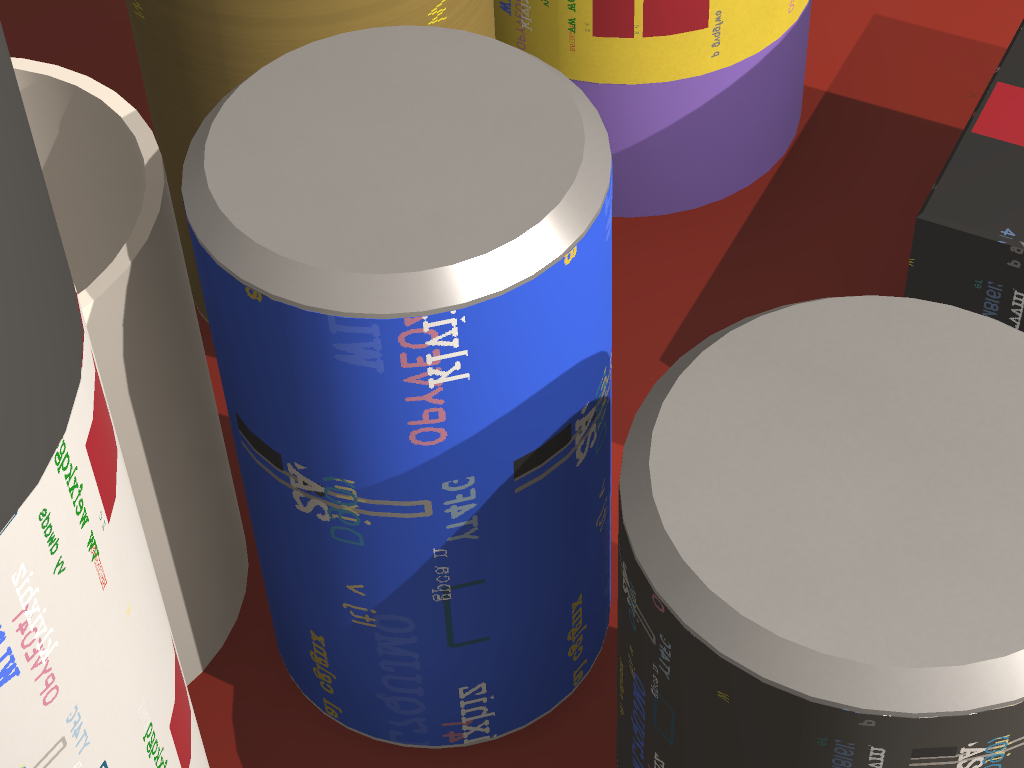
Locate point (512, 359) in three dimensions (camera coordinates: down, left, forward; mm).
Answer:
(-4, 0, 291)

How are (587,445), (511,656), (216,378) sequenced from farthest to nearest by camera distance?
(216,378) → (511,656) → (587,445)

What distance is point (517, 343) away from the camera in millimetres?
289

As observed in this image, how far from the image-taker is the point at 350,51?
0.312m

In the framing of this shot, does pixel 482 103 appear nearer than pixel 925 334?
No

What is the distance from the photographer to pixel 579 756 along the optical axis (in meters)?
0.363

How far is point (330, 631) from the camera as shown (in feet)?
1.120

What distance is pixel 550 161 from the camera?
29.2 cm

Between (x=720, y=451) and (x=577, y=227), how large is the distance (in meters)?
0.042

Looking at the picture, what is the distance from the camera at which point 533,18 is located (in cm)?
42.8

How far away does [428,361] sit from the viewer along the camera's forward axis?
285mm

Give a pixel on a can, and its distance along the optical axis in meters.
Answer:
(417, 371), 0.286 meters

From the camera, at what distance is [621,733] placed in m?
0.304

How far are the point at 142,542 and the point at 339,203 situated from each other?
0.063m

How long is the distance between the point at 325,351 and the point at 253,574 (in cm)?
12.1

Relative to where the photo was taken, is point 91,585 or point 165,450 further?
point 165,450

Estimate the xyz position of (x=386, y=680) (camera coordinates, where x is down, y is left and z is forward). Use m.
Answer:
(0.053, 0.022, 0.346)

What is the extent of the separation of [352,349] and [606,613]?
0.109 m
